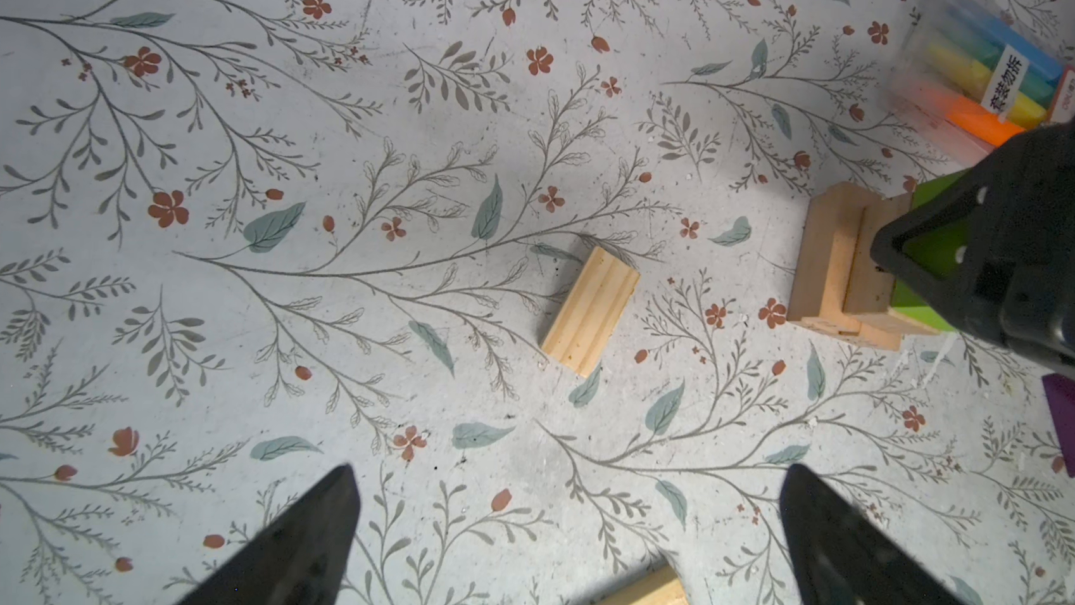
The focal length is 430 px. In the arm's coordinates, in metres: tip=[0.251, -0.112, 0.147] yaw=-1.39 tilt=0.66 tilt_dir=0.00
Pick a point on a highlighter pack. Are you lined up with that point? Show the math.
Highlighter pack: at (979, 83)
Going straight down, the gripper lands at: (529, 399)
Error right in the picture: about 0.287 m
Error up in the picture: about 0.178 m
Picture right, in the arm's axes = (cos(yaw), sin(yaw)) = (cos(-1.39), sin(-1.39)) = (0.180, -0.984)
Picture up, in the arm's axes = (-sin(yaw), cos(yaw)) = (0.984, 0.180)
Move = error right * picture right + error up * picture up = 0.287 * (0.180, -0.984) + 0.178 * (0.984, 0.180) = (0.227, -0.250) m
Goal = tip + move = (0.251, -0.112) + (0.227, -0.250) = (0.478, -0.362) m
Distance to move = sqrt(0.227^2 + (-0.250)^2) = 0.338 m
Lined up (within 0.02 m)? 0.338 >= 0.02, so no
